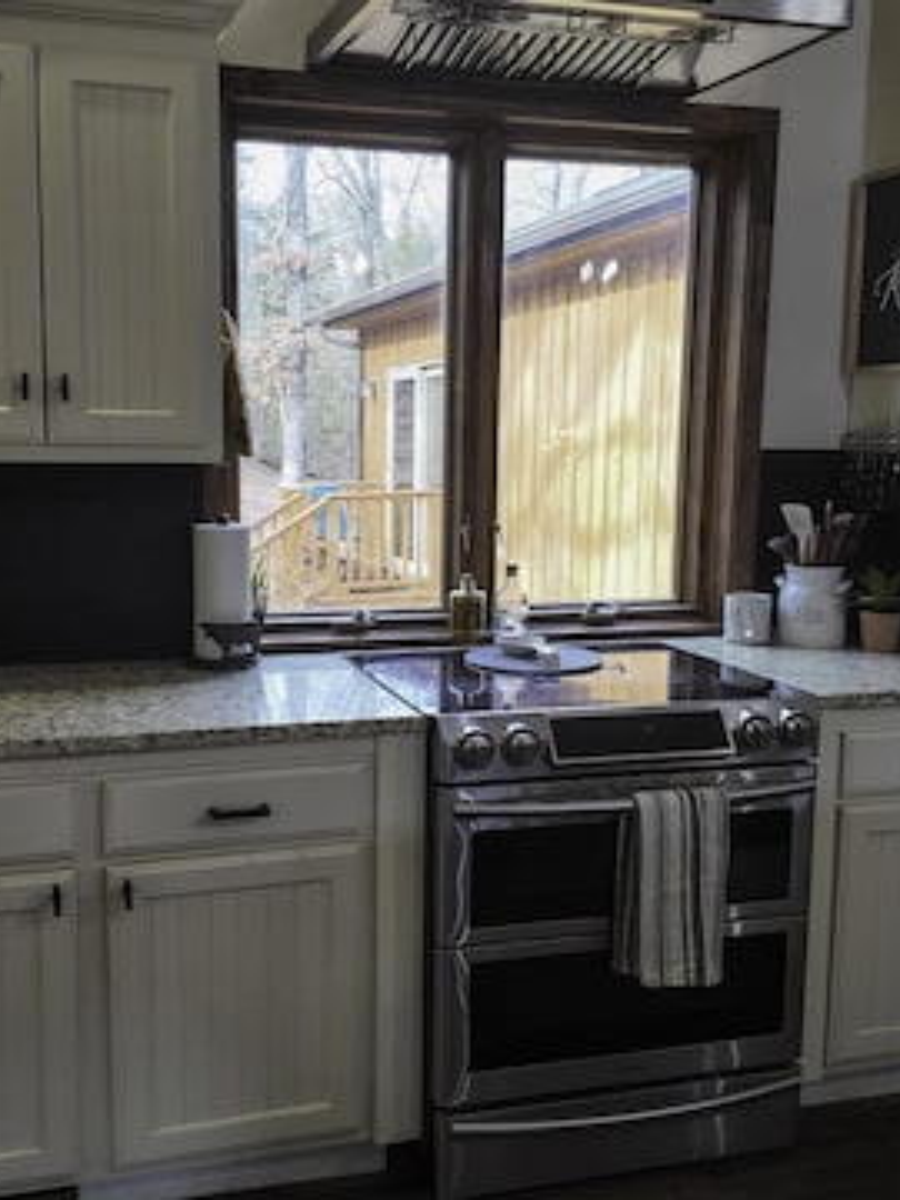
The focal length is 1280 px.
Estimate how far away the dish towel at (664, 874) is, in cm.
235.8
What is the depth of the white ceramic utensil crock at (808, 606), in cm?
307.8
